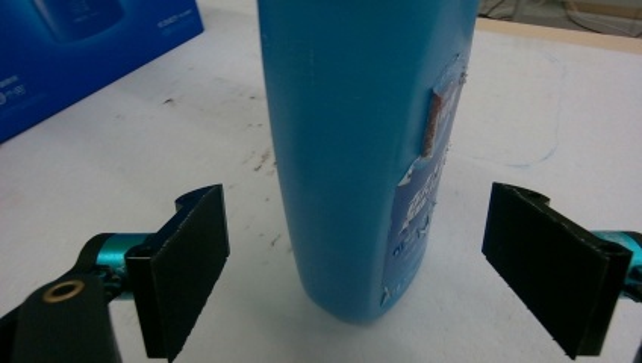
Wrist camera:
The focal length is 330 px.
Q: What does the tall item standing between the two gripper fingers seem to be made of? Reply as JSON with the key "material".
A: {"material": "plastic"}
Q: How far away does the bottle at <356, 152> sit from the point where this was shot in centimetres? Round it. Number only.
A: 9
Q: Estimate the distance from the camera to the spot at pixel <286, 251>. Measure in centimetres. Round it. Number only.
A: 18
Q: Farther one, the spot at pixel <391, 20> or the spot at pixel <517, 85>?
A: spot at pixel <517, 85>
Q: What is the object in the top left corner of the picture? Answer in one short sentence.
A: It is a blue box with pale printing on it.
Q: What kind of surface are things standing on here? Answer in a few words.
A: A white, marked tabletop
